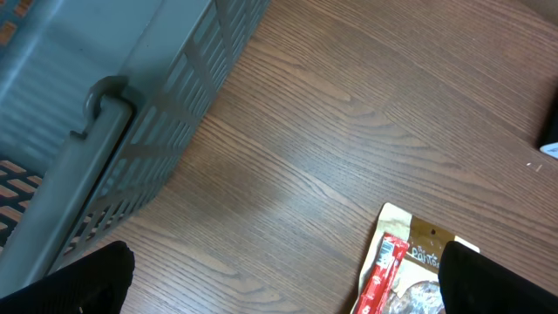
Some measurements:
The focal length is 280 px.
(1) Report the depth value at point (282,297). Tell me briefly.
Solution: About 384 millimetres.
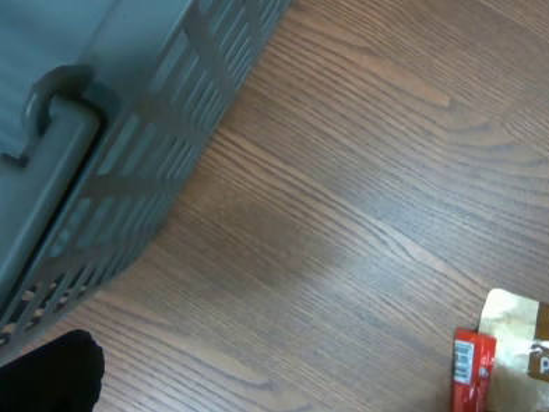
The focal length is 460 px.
(2) Report the depth value at point (400,116). Tell me briefly.
Solution: About 377 millimetres.
